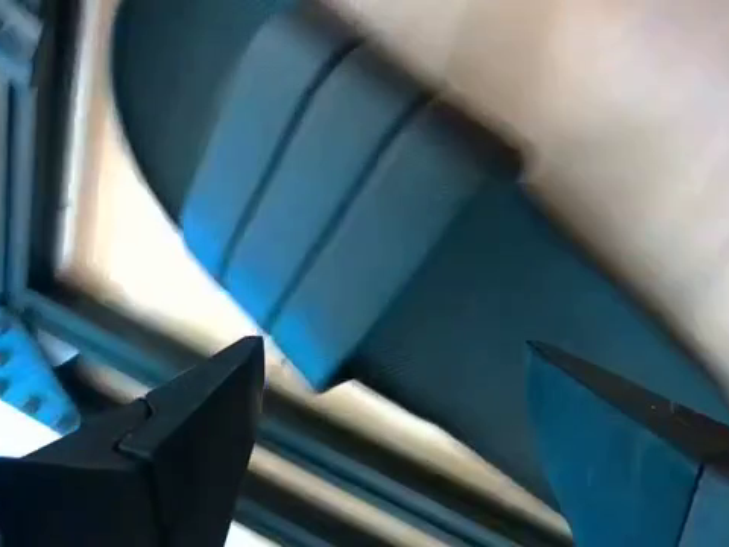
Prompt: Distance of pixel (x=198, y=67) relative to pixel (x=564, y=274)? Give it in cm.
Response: My estimate is 14.5 cm.

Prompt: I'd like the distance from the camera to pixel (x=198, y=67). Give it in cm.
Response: 17.3 cm, roughly.

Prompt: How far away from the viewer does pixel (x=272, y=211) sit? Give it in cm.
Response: I'd say 16.1 cm.

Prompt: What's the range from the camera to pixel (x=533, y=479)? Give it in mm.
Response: I'd estimate 195 mm.

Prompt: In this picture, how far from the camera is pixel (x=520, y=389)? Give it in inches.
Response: Looks like 7.2 in.

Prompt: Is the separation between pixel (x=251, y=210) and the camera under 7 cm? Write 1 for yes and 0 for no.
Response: 0

